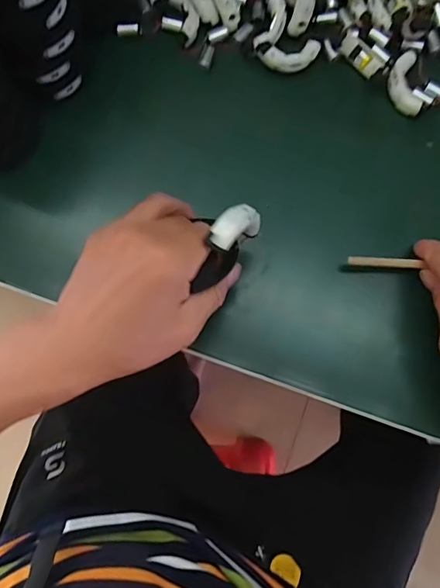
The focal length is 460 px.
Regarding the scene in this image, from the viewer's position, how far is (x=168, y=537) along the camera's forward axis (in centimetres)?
44.4

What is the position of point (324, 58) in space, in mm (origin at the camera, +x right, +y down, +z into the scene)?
(93, -208, 411)

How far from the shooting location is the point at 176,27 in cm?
41.2

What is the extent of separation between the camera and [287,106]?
1.432ft

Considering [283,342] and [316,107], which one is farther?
[316,107]

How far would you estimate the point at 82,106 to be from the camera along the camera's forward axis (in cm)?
41.6

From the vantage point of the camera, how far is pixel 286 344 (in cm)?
36.4

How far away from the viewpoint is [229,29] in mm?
415

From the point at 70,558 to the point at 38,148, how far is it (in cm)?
36.4

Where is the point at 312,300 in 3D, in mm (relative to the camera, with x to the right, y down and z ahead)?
(74, 5, 372)

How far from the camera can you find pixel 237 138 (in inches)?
18.06

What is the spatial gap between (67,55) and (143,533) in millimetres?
431

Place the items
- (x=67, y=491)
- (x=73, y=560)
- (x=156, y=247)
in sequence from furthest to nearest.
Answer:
(x=67, y=491) > (x=73, y=560) > (x=156, y=247)

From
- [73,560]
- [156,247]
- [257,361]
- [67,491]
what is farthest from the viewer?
[67,491]

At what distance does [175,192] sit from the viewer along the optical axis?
484 mm

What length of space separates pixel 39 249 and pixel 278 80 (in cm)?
28.9

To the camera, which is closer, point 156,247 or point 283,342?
point 156,247

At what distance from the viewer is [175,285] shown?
286mm

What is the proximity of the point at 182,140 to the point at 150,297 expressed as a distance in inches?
9.25

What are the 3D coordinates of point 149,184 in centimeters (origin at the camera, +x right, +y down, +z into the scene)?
(-7.2, -11.2, 47.6)

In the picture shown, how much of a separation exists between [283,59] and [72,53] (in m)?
0.176

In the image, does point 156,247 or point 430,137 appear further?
point 430,137
